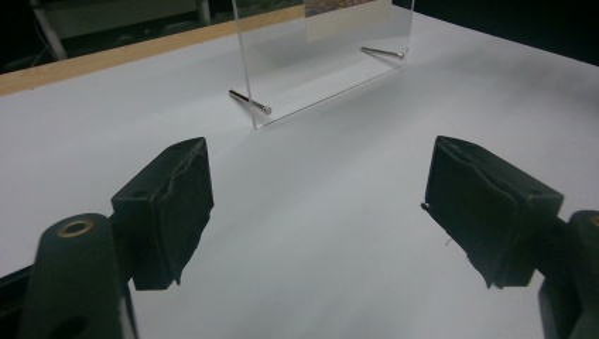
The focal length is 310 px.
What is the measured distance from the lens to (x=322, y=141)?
281 mm

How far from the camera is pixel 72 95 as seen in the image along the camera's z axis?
0.310m

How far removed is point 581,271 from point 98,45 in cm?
206.3

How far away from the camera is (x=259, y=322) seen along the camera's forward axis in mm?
164

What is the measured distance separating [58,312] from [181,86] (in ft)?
1.057

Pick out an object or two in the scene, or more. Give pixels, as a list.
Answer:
- stand (325, 64)

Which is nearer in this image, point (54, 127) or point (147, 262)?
point (147, 262)

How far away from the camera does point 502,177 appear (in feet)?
0.252

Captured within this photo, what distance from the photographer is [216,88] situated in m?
0.337

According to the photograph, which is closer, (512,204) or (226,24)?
(512,204)

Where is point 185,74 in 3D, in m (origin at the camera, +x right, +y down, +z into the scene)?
(-0.133, -0.112, 0.357)

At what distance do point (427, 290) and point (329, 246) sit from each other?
0.064 meters

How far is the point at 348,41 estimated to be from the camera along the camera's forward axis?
35.0 cm

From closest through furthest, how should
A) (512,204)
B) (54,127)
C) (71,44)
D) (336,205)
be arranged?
(512,204) → (336,205) → (54,127) → (71,44)

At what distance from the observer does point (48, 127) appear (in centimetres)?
27.0

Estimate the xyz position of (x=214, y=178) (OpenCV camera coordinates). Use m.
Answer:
(-0.067, 0.007, 0.239)

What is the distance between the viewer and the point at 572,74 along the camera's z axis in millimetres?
437

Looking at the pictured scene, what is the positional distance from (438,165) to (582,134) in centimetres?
34.0
